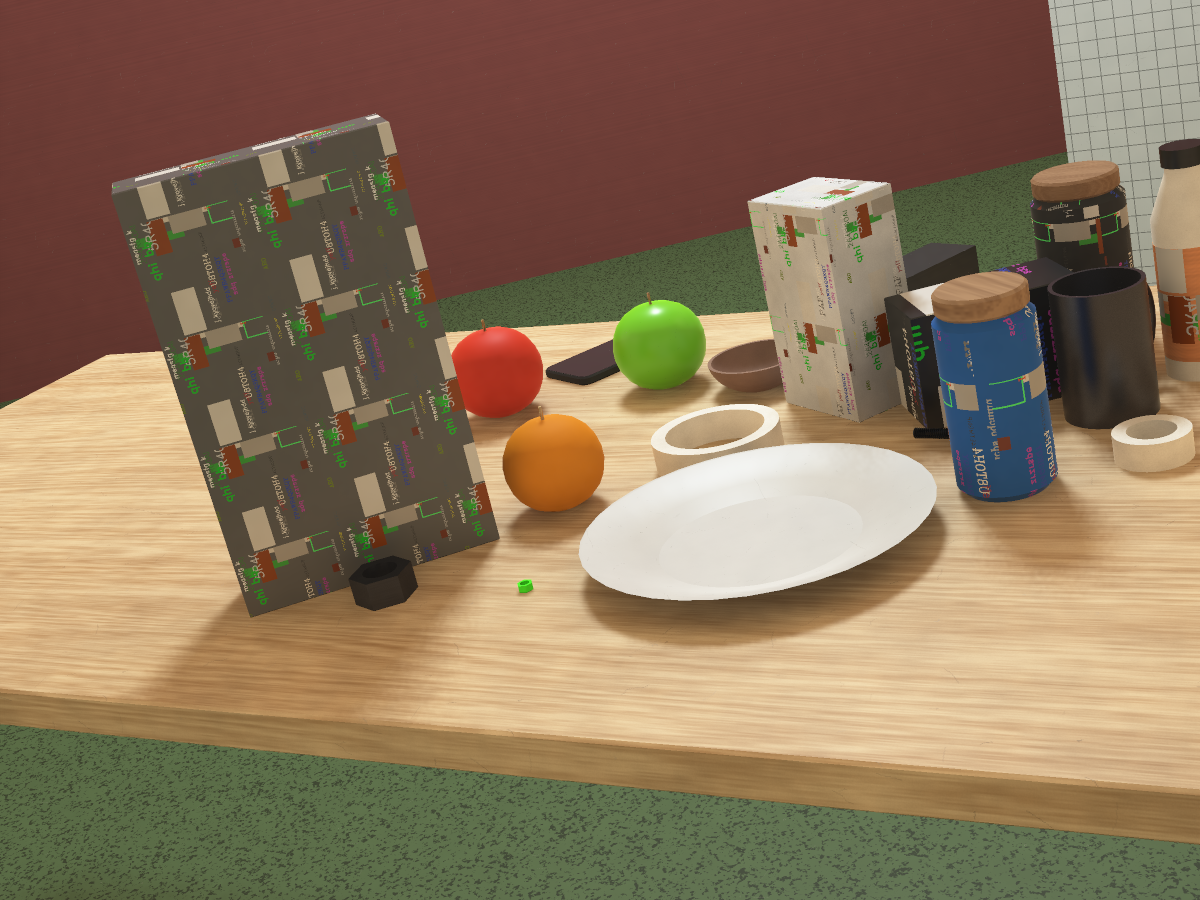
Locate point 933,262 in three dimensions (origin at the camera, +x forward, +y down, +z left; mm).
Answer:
(1402, -160, -284)

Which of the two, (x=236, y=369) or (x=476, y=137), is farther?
(x=476, y=137)

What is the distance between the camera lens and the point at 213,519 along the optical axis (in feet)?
4.493

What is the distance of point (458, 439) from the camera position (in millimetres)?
1160

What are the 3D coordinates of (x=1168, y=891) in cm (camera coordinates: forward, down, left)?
(160.3, 43.0, -55.3)

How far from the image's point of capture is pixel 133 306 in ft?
14.739

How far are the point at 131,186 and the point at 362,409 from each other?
0.211 metres

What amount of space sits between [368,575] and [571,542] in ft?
0.469

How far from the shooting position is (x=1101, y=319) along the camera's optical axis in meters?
1.103

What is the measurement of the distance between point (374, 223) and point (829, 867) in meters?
0.972

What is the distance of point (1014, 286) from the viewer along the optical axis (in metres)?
1.018

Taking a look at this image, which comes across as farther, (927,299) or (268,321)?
(927,299)

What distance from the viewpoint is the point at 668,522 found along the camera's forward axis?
3.709ft

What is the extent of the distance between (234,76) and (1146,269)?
2.377 m

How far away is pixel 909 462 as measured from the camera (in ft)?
3.603

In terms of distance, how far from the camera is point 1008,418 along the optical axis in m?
1.031
